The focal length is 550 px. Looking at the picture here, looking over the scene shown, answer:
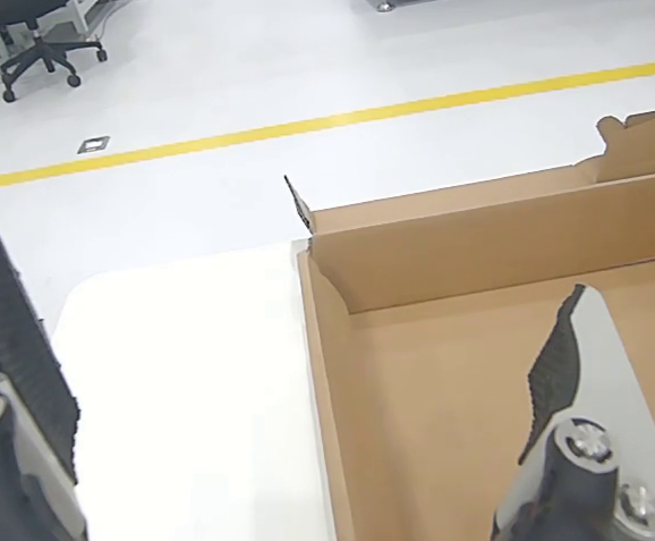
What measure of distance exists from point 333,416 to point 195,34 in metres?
3.203

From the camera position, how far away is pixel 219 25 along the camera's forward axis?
3.079 m

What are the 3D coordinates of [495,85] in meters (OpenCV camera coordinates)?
(0.659, -0.724, 2.153)

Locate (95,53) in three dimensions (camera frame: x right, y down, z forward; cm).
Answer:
(-137.7, -129.1, 307.5)

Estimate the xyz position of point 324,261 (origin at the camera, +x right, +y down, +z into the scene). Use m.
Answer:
(-0.002, -0.007, 0.395)

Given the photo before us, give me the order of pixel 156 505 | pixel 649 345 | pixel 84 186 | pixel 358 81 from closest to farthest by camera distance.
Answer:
pixel 156 505 → pixel 649 345 → pixel 84 186 → pixel 358 81

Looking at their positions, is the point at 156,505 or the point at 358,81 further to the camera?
the point at 358,81

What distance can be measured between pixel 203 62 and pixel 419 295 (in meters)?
2.650

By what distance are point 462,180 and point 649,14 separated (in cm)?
154.0

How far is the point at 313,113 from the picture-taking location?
2168 mm

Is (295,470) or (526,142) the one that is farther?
(526,142)

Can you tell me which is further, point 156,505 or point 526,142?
point 526,142

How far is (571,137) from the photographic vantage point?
6.005 feet

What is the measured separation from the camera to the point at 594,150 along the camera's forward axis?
1.770 metres

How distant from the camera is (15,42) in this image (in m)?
3.122

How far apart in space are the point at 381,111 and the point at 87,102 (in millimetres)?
1487

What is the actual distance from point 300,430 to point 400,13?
2.901 m

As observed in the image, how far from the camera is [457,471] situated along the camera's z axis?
31.0cm

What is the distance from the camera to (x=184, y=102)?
94.53 inches

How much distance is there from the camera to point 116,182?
1.986 metres

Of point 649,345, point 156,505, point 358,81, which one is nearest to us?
point 156,505

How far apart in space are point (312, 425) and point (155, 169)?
1.841m

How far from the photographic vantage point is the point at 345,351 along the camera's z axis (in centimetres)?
34.0
